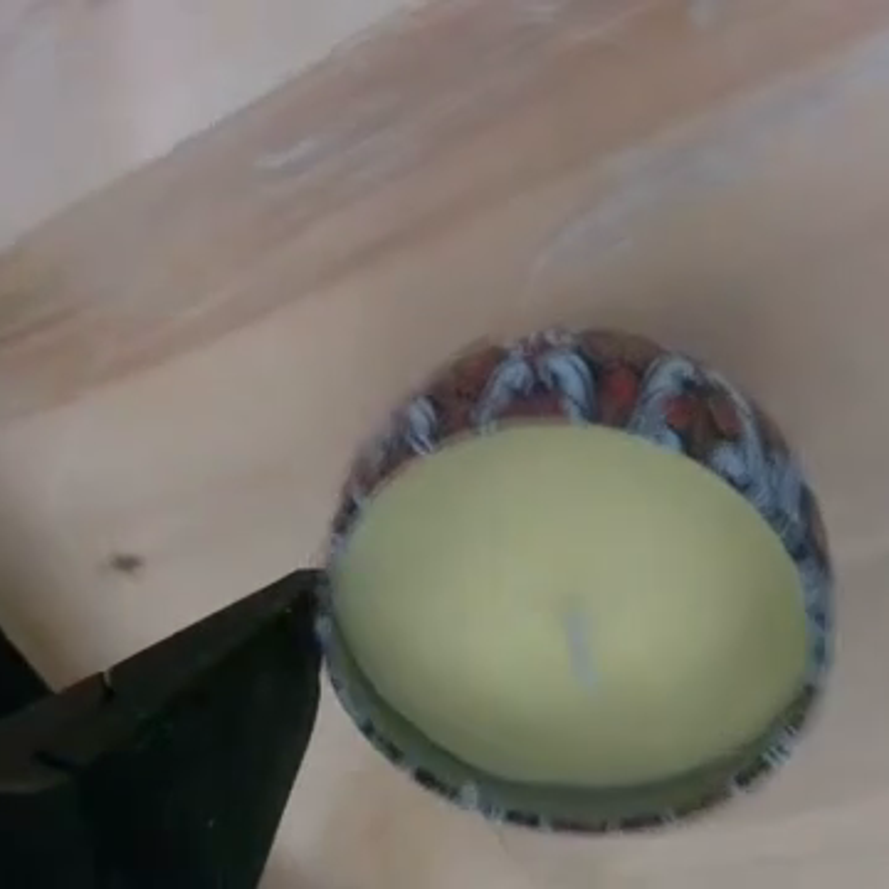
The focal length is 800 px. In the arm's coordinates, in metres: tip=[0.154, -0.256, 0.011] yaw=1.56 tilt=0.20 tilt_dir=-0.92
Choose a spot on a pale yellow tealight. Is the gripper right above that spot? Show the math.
Pale yellow tealight: pixel (574, 608)
Where the gripper would land: (608, 592)
Offset right in the image ≈ -0.003 m
Offset up in the image ≈ 0.008 m
Image right, in the arm's axes = (cos(yaw), sin(yaw)) = (cos(1.56), sin(1.56)) = (0.011, 1.000)
Image up, in the arm's axes = (-sin(yaw), cos(yaw)) = (-1.000, 0.011)
Move = offset right × image right + offset up × image up = -0.003 × (0.011, 1.000) + 0.008 × (-1.000, 0.011) = (-0.008, -0.003) m
New position = tip + move = (0.154, -0.256) + (-0.008, -0.003) = (0.146, -0.259) m
Distance to move = √((-0.008)² + (-0.003)²) = 0.009 m
Lined up (within 0.02 m)? 0.009 < 0.02, so yes
